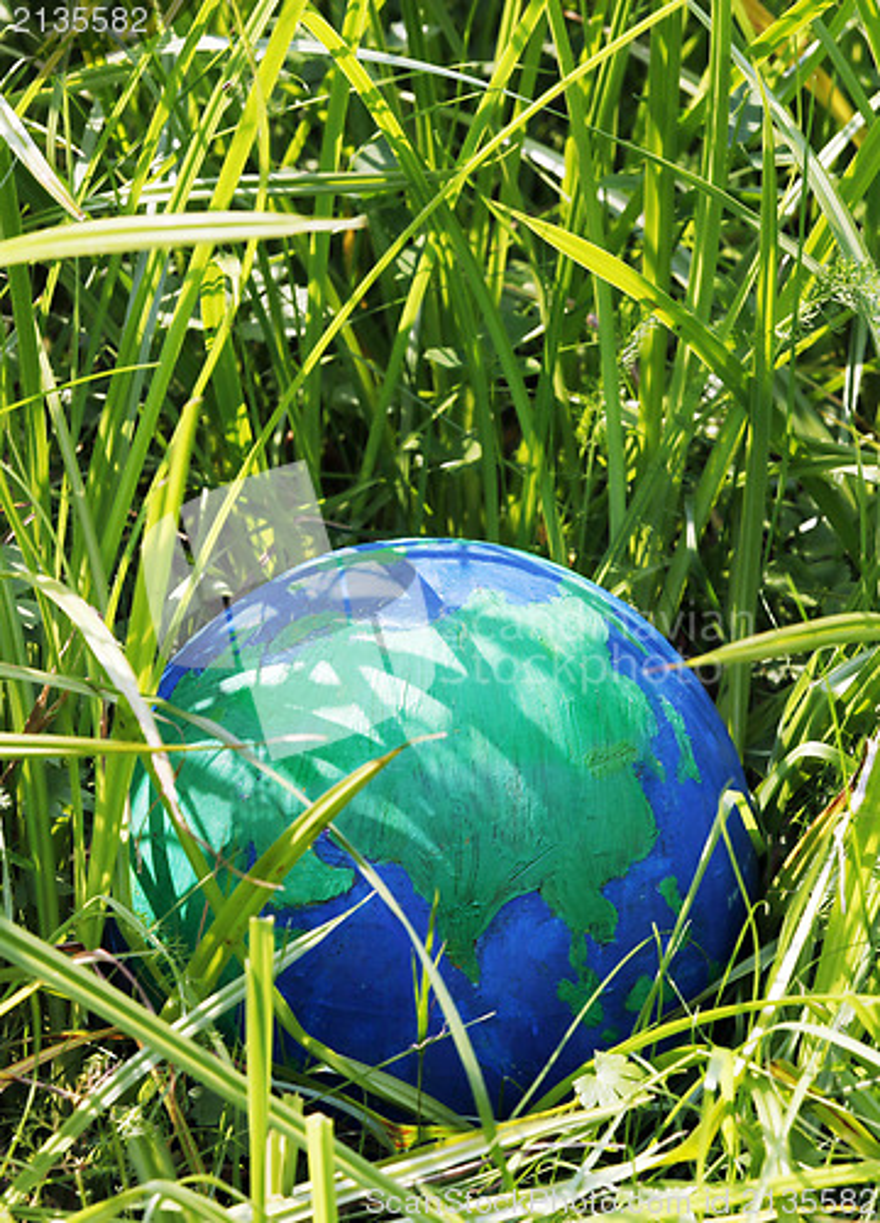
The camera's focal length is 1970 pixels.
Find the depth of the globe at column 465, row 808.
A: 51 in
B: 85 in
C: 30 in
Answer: C: 30 in
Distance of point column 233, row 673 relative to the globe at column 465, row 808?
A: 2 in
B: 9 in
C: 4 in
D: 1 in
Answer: C: 4 in
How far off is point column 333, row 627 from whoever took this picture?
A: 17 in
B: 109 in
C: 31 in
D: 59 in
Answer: C: 31 in
